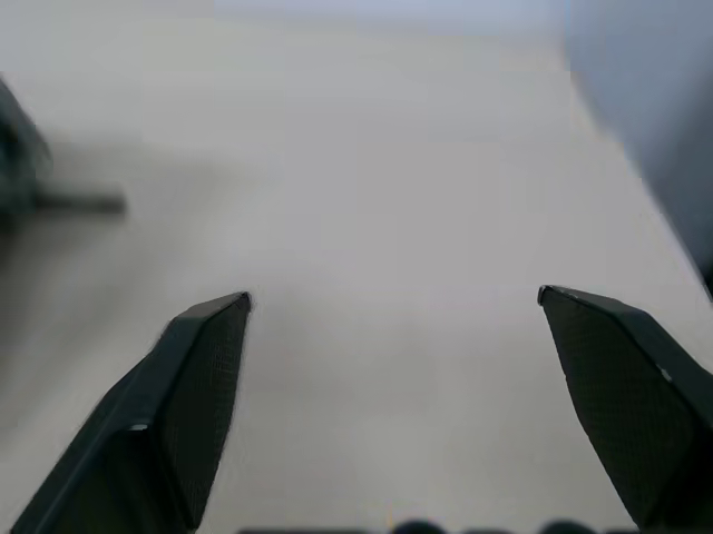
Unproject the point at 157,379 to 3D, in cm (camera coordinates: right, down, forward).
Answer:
(-2.8, 1.7, 6.4)

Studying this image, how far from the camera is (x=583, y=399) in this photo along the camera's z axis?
0.281ft

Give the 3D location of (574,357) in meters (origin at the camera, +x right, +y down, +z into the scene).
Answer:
(0.046, 0.019, 0.089)

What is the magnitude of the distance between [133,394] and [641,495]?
79mm

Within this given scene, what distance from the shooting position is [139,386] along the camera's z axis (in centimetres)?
6.3

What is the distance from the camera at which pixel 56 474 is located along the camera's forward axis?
0.181 feet

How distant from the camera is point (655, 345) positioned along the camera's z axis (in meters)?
0.069

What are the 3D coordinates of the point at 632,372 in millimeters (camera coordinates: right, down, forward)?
(46, 17, 70)

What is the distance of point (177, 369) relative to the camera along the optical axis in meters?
0.065

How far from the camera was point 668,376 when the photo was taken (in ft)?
0.209

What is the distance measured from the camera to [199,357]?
2.83 inches

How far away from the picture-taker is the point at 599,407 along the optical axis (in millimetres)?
80

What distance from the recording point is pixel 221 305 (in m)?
0.088
